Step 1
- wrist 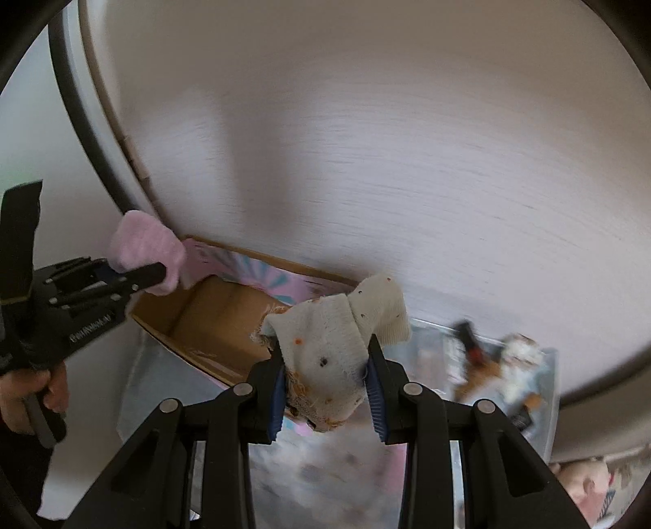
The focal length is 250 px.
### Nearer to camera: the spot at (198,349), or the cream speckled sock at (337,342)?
the cream speckled sock at (337,342)

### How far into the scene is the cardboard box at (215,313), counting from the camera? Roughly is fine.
39cm

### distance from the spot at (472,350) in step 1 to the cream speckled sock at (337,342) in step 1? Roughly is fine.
25cm

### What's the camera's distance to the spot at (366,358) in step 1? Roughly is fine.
11cm

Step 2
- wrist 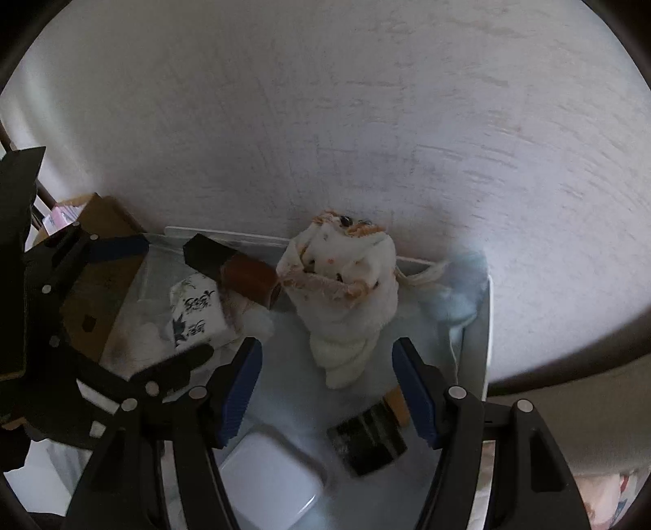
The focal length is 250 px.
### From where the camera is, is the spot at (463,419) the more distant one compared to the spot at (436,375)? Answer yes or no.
no

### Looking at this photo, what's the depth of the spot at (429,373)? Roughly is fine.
8cm

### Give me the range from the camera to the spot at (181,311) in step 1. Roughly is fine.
39cm

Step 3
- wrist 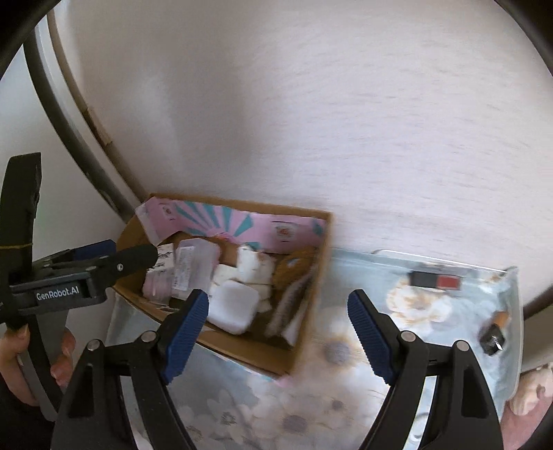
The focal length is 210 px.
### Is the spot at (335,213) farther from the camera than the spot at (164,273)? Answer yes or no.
no

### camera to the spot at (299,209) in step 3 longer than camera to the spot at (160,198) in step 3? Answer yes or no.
no

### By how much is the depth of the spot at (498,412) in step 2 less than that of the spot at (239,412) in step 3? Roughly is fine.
14cm

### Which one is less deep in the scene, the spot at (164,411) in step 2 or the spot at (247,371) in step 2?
the spot at (164,411) in step 2

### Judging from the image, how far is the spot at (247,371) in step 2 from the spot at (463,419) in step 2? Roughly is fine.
8cm

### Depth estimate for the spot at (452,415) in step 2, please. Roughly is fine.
6cm

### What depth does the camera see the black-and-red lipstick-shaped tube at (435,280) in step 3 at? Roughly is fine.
24cm

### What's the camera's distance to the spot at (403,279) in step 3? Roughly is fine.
26cm

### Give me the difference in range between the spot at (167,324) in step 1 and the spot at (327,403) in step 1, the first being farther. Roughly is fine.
26cm

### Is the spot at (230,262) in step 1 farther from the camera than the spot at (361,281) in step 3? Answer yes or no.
yes

